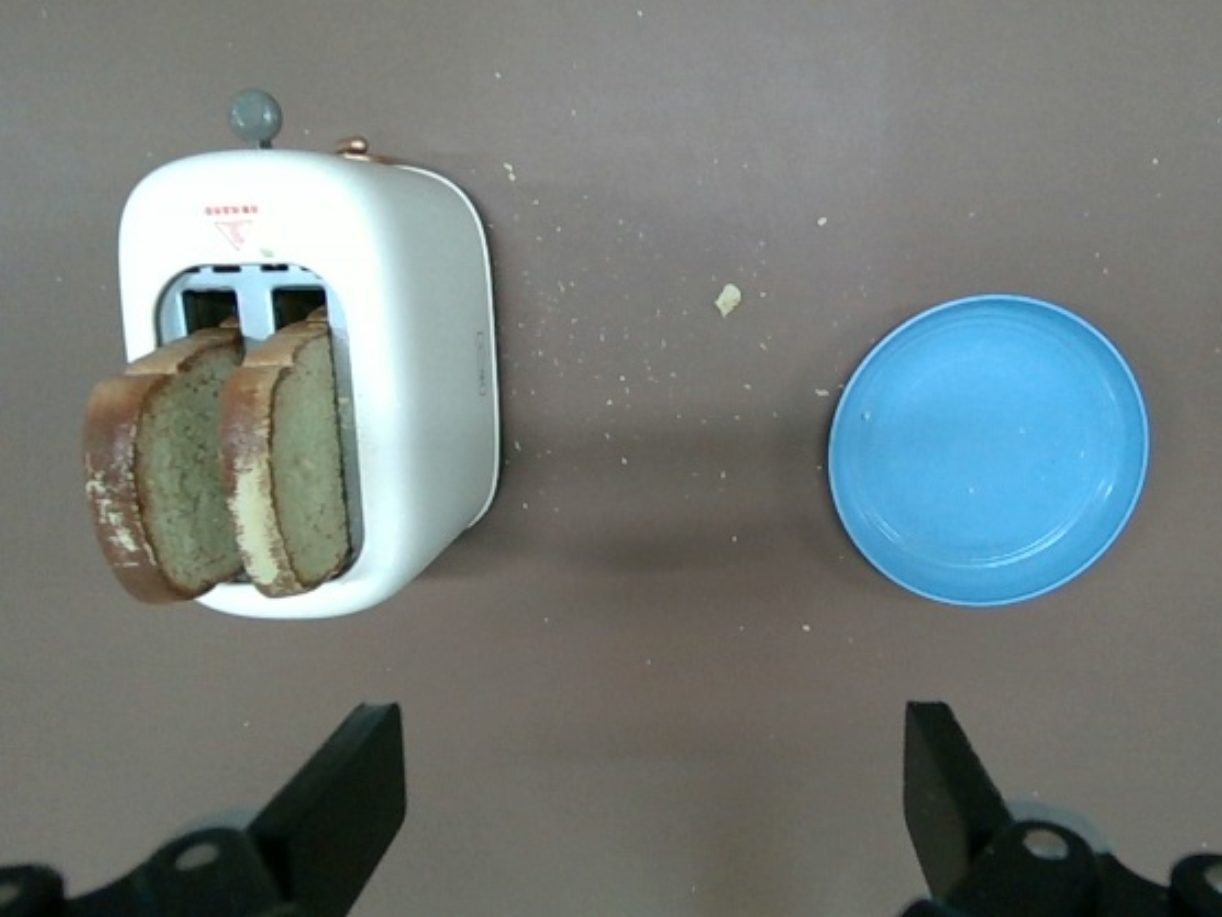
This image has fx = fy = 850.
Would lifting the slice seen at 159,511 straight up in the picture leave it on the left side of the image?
yes
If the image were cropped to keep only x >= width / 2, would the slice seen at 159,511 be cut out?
yes
